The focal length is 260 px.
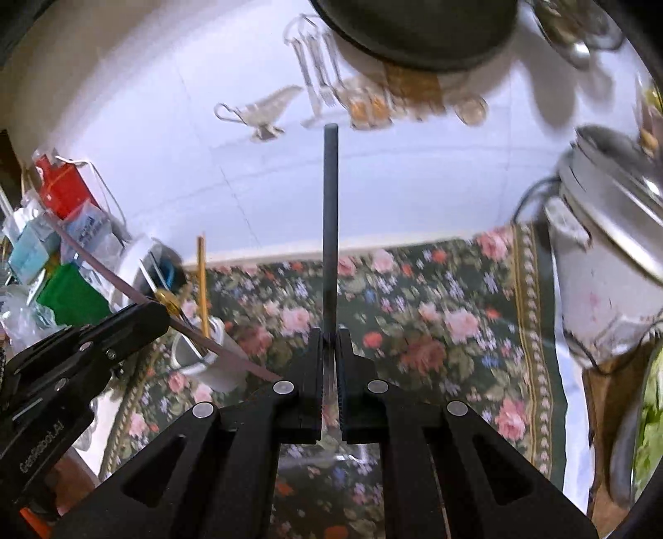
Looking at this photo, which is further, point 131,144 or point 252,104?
point 131,144

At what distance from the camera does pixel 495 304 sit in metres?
0.311

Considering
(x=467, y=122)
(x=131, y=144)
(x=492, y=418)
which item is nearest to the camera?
(x=492, y=418)

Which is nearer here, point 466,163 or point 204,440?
point 204,440

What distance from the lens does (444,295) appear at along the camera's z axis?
0.368 meters

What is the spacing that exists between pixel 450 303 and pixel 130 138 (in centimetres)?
62.3

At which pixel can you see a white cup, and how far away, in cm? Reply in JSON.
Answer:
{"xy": [207, 357], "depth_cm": 28.9}

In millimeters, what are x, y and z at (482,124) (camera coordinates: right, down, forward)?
(210, -198, 247)

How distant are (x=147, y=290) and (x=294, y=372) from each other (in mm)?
566

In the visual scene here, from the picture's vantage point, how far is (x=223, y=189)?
396mm

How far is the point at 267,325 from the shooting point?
41.6cm

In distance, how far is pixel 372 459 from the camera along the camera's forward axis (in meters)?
0.239

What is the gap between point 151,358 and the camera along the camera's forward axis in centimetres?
42.4

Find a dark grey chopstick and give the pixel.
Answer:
(330, 228)

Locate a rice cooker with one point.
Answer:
[613, 270]

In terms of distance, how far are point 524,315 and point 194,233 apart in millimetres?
611

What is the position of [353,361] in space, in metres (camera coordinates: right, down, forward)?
(0.011, 0.033, 0.091)

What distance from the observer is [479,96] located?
0.220 meters

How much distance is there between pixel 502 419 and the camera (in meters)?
0.219

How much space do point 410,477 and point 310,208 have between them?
15.56 inches
